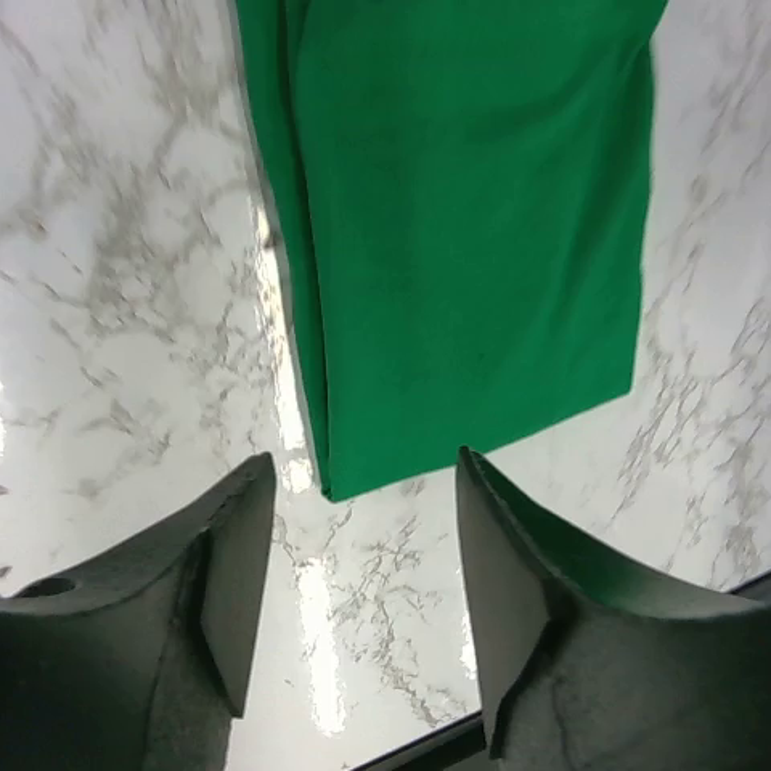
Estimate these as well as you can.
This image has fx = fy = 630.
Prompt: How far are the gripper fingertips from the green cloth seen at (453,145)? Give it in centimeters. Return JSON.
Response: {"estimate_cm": 12.7}

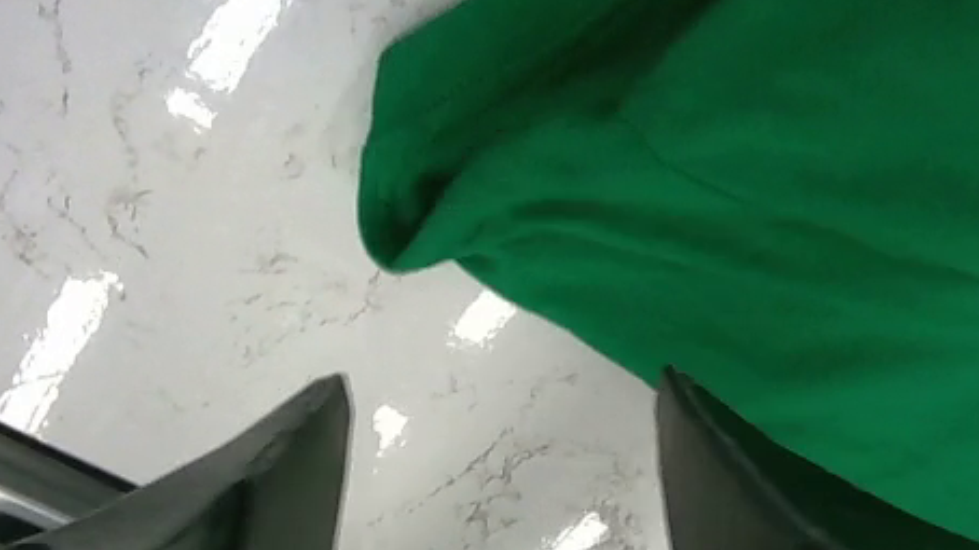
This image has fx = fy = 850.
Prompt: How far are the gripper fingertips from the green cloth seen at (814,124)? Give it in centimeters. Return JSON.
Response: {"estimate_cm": 10.7}

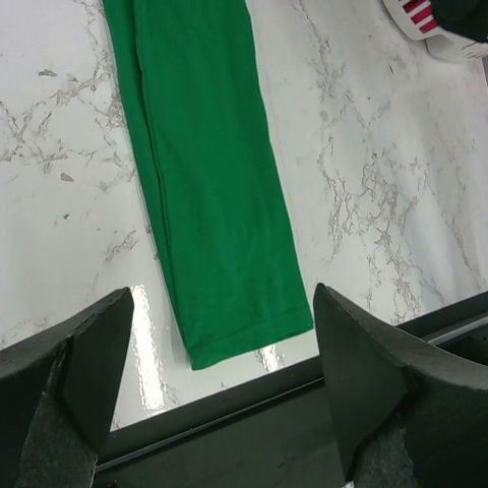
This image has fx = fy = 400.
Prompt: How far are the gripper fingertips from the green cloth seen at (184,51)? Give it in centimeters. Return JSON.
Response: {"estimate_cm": 33.3}

